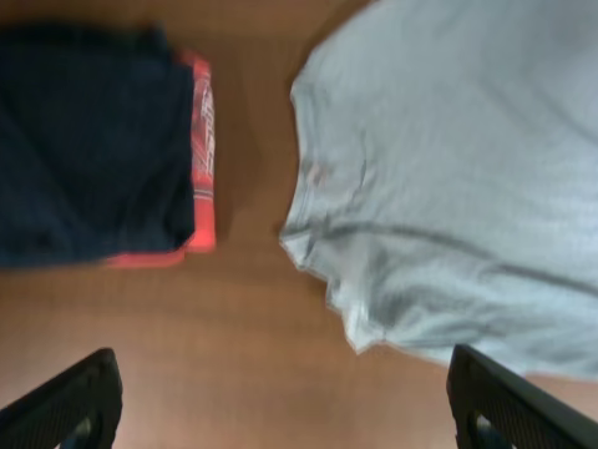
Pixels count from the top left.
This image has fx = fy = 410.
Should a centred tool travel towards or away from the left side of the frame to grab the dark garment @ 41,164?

towards

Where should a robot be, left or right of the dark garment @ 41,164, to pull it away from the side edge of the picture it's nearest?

right

